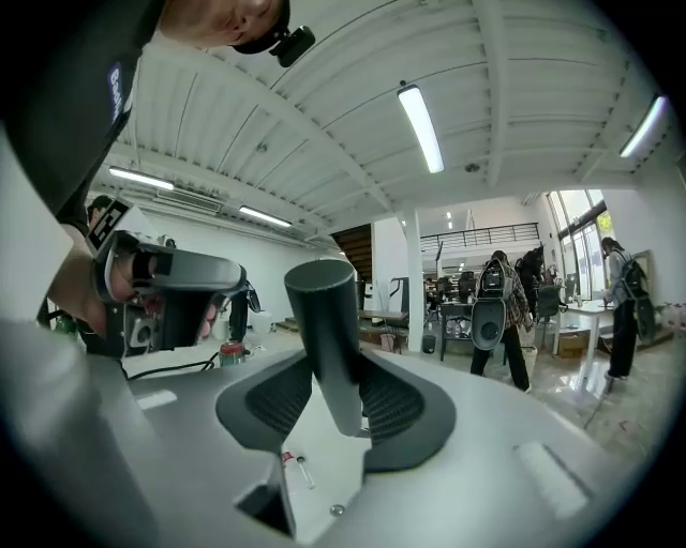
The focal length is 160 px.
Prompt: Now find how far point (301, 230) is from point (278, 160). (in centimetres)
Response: ~281.5 cm

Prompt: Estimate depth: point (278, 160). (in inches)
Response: ~79.0 in

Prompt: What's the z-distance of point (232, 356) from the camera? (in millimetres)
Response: ~1443 mm

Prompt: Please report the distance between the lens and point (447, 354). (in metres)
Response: ~2.227 m

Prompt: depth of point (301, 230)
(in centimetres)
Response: ~477.8 cm

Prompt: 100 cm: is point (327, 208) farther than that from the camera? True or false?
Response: true

